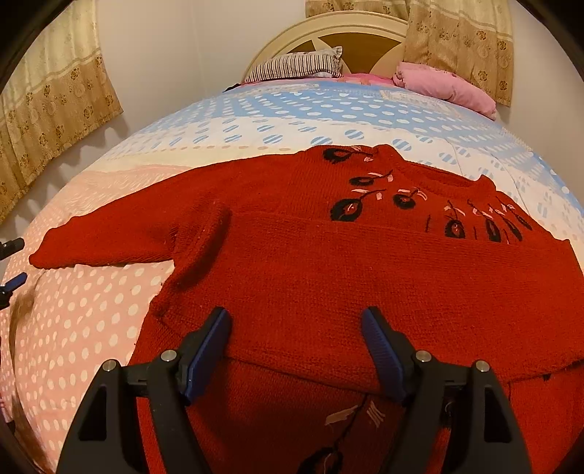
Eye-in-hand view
How far would I have to move to get from the spot at pixel (344, 151) to the spot at pixel (197, 180) in a straight line? Use millimeters. Reply in plain English.
Answer:
The distance from the spot at pixel (344, 151) to the spot at pixel (197, 180) is 171 mm.
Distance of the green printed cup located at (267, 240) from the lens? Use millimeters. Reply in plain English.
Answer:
I can't spot any green printed cup.
Can you tell how far the spot at pixel (395, 356) is from the camera? Use millimeters. Reply in plain English.
Answer:
From where the picture was taken, the spot at pixel (395, 356) is about 70 mm away.
